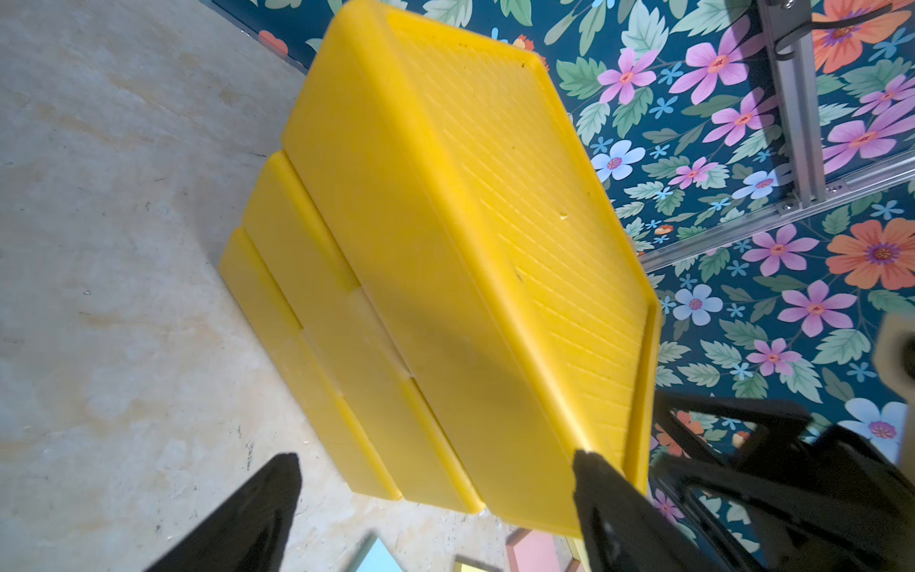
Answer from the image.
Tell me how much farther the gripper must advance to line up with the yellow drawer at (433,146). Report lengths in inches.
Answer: about 2.0 in
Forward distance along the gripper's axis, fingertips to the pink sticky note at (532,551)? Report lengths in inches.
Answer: about 5.8 in
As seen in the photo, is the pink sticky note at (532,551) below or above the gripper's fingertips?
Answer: below
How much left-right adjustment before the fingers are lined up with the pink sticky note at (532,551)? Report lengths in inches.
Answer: 4.3 in right
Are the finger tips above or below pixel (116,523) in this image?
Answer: above
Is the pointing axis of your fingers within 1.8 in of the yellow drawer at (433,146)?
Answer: nope
